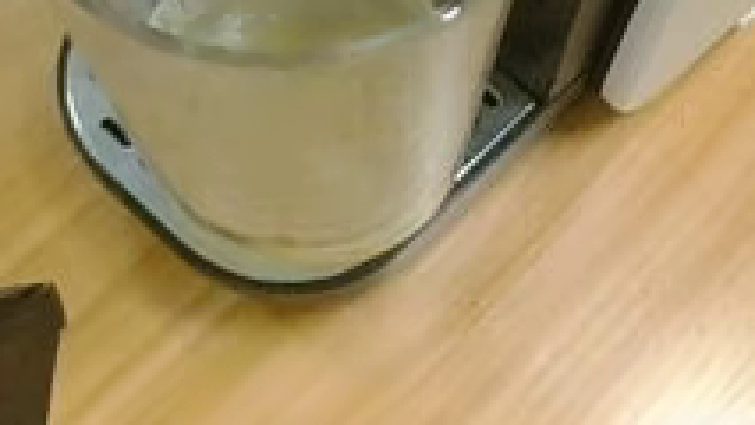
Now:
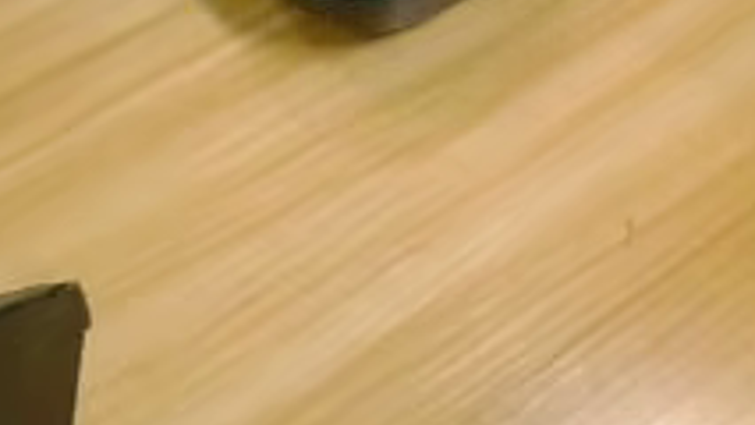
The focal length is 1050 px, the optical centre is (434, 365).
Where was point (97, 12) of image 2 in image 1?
hidden
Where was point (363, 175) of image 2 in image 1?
out of view
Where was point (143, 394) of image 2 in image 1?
out of view
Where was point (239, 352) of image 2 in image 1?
out of view
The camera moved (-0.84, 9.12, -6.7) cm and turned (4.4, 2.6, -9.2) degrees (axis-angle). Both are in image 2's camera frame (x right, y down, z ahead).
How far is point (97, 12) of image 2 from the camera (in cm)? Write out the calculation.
In image 1: hidden, so can't triangulate
Depth by eye ~ 28.9 cm
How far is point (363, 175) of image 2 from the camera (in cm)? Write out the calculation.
In image 1: out of view, so can't triangulate
Depth by eye ~ 28.7 cm
